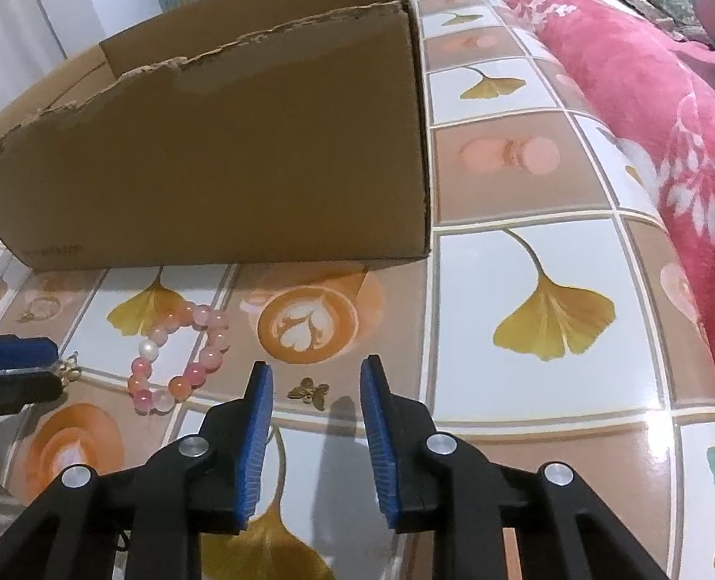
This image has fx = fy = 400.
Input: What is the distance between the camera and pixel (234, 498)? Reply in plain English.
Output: The depth at pixel (234, 498) is 6.5 centimeters.
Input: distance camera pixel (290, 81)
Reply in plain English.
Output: Pixel (290, 81) has a depth from the camera of 11.3 centimeters.
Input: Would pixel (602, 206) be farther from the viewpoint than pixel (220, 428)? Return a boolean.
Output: true
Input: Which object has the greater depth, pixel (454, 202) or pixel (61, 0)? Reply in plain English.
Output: Comparing pixel (61, 0) and pixel (454, 202), the more distant object is pixel (61, 0).
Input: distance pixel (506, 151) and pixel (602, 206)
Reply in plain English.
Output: The distance of pixel (506, 151) from pixel (602, 206) is about 6.7 centimeters.
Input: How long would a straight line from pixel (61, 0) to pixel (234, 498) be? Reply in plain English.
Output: In the real scene, pixel (61, 0) and pixel (234, 498) are separated by 187.4 centimeters, point to point.
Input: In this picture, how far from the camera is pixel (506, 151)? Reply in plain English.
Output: Along the camera's viewing axis, pixel (506, 151) is 20.8 centimeters out.
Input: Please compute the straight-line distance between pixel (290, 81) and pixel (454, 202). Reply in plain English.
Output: The distance of pixel (290, 81) from pixel (454, 202) is about 11.0 centimeters.
